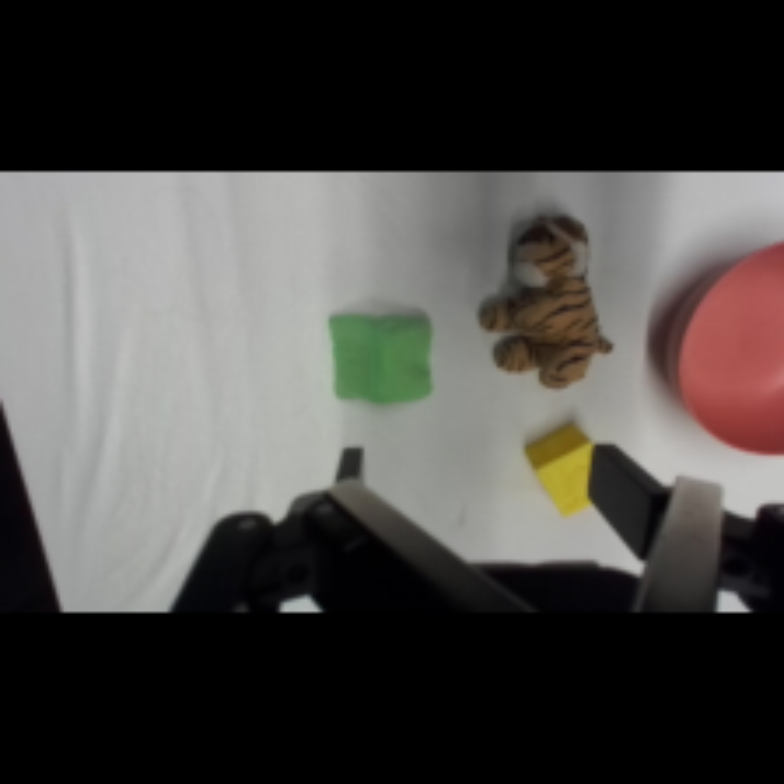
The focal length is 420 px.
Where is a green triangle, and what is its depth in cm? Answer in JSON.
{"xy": [379, 355], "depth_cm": 36.8}
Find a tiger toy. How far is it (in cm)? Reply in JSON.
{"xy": [547, 299], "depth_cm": 33.6}
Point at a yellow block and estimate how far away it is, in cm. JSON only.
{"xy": [561, 467], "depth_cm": 37.7}
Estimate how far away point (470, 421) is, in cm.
42.6
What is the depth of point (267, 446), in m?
0.449
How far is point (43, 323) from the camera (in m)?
0.433
